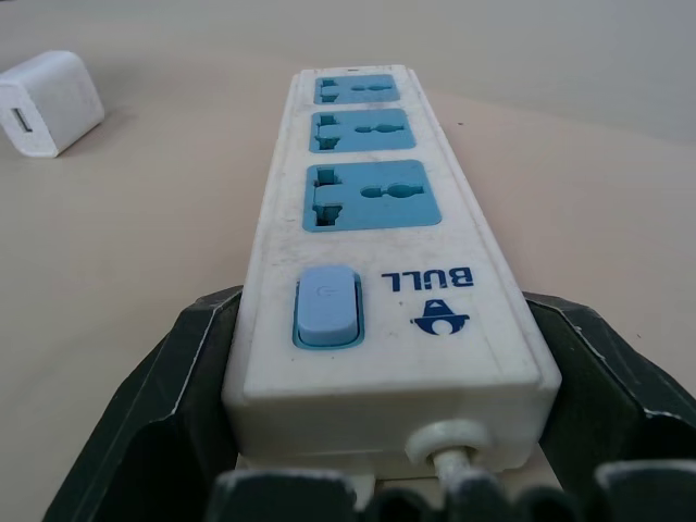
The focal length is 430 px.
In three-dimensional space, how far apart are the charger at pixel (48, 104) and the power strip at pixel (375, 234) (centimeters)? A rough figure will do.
My estimate is 20 cm.
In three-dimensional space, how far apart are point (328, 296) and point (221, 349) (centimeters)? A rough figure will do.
My estimate is 2 cm.
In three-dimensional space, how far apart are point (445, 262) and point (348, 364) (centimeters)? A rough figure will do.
My estimate is 3 cm.
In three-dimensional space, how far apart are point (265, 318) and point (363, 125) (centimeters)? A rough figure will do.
My estimate is 9 cm.
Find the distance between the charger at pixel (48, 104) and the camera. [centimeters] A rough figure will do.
Looks like 21 cm.
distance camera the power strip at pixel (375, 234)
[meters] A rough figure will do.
Somewhere near 0.09 m.
